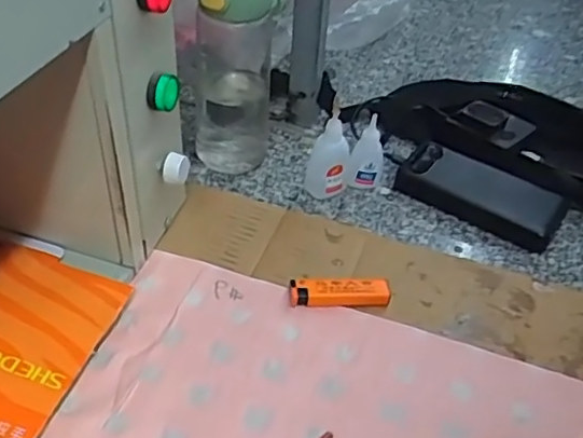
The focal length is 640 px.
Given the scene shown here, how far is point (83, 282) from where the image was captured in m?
0.502

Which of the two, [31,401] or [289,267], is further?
[289,267]

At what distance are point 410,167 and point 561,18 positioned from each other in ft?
1.584

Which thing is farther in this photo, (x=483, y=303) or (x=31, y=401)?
(x=483, y=303)

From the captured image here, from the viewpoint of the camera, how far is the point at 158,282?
537mm

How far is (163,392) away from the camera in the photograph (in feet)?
1.487

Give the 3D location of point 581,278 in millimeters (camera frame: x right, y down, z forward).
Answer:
(252, 52, 565)

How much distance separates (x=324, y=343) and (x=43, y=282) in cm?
22.6

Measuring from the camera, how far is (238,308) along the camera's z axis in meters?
0.517

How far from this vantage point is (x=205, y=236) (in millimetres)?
576

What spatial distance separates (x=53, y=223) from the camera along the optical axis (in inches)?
21.19

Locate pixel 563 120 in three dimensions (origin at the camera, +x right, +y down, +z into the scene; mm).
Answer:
(293, -107, 702)

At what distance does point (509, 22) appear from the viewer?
3.125 feet

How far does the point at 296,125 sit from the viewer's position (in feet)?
2.428

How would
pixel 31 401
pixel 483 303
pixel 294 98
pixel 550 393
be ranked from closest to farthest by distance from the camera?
1. pixel 31 401
2. pixel 550 393
3. pixel 483 303
4. pixel 294 98

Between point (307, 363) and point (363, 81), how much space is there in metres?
0.450

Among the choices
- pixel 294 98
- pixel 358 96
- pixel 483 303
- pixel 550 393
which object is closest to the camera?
pixel 550 393

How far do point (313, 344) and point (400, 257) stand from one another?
0.125m

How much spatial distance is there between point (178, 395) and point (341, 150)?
0.922 feet

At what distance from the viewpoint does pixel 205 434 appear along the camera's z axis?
1.415 ft

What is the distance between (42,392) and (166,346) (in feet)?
0.311

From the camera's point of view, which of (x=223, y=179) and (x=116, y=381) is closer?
(x=116, y=381)

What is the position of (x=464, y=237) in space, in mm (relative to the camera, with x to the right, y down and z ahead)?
(162, 18, 605)
